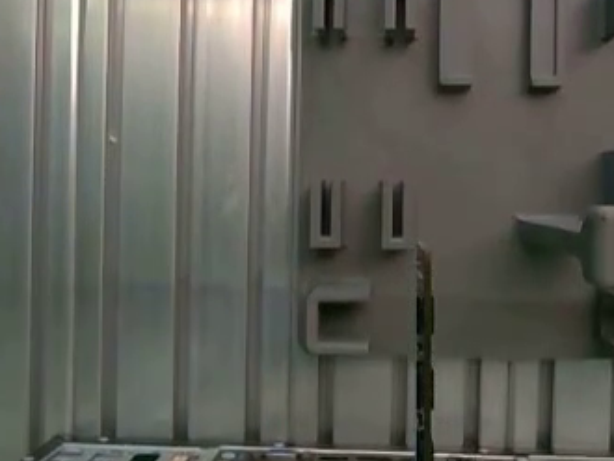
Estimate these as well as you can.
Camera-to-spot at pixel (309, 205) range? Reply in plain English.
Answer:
39cm from the camera.
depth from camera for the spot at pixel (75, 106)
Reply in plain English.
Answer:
The camera is 41cm from the spot at pixel (75, 106).
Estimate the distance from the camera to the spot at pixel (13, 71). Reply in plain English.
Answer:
Its depth is about 41cm.
